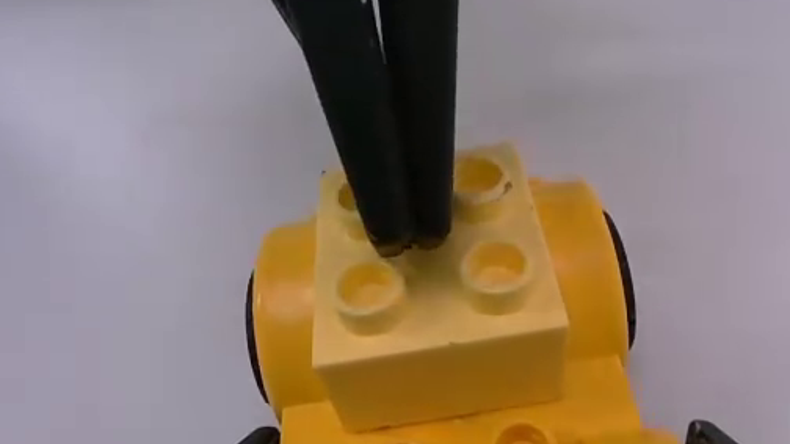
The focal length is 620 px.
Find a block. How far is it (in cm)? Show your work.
Pixel: (450, 330)
Edges: (316, 307), (552, 268)
Size in the image = √((552 − 316)² + (307 − 268)²) = 239 px
Actual size ≈ 3.1 cm
Depth = focal length × actual size / size in the image = 620 × 3.1 / 239 = 8.0 cm
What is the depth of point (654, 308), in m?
0.122
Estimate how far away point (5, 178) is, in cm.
16.6
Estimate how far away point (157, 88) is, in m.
0.188
